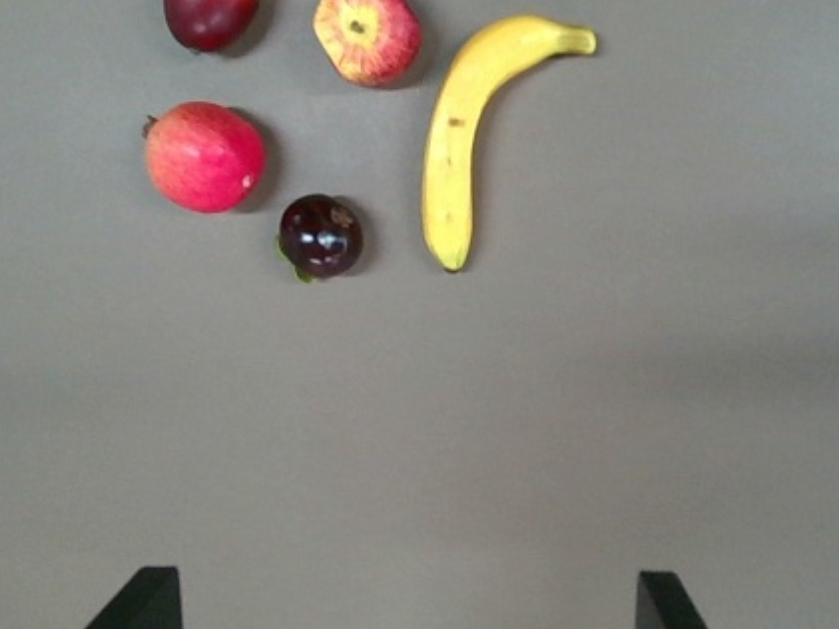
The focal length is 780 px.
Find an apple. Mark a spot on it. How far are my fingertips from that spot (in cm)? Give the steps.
Where the fingertips would meet: at (408, 610), depth ≈ 16.4 cm
Apple: at (367, 32), depth ≈ 49.8 cm
Ahead = object depth - fingertip depth = 49.8 - 16.4 = 33.4 cm
Right of the fingertips ≈ -4.7 cm
Down from the fingertips ≈ -24.7 cm
Straight-line distance = √(ahead² + right² + down²) = √(33.4² + (-4.7)² + (-24.7)²) = 41.8 cm
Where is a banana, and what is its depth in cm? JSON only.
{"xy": [511, 46], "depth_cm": 52.0}
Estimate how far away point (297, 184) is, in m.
0.587
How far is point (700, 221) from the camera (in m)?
0.561
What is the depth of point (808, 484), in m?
0.591
